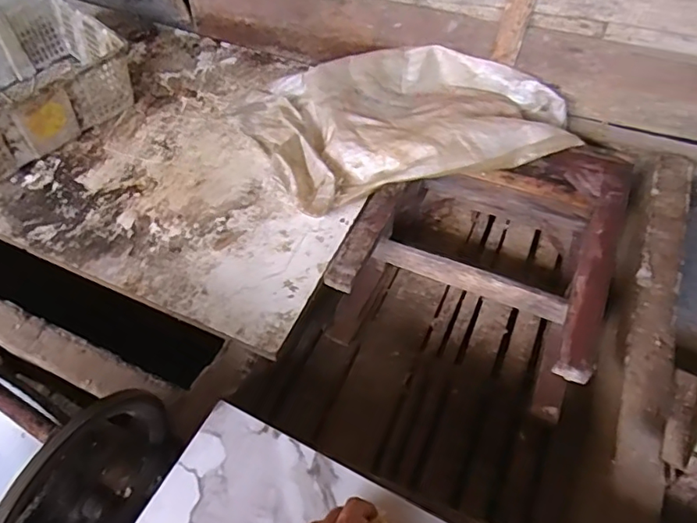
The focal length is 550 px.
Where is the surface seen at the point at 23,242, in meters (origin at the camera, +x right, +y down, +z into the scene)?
(-0.655, -0.038, 1.080)

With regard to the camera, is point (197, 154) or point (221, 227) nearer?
point (221, 227)

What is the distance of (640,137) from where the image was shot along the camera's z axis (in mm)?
1327

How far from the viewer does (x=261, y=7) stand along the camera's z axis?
1.424 metres

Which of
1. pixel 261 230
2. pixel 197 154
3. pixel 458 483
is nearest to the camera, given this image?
pixel 458 483

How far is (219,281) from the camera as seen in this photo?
40.68 inches

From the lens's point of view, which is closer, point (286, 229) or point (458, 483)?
point (458, 483)

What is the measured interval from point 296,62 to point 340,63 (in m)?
0.206

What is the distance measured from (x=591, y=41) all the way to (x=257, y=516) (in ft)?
3.801

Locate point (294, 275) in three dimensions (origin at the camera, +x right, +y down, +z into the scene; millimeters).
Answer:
(-104, 28, 1045)

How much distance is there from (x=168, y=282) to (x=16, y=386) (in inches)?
16.80

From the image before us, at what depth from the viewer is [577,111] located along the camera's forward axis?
4.357ft

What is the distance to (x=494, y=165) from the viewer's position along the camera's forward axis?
3.720 feet

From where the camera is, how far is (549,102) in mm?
1276

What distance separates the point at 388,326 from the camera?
117.0cm

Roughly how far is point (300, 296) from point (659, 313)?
2.127 feet

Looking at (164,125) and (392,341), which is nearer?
(392,341)

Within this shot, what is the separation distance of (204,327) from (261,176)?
0.385 meters

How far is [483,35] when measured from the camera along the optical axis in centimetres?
127.8

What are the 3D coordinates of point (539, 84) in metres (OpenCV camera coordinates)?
(0.432, -0.401, 1.262)

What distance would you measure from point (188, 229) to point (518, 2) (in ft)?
2.783

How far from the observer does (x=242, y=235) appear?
110.3cm

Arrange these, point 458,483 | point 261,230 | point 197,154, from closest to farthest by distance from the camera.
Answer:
1. point 458,483
2. point 261,230
3. point 197,154
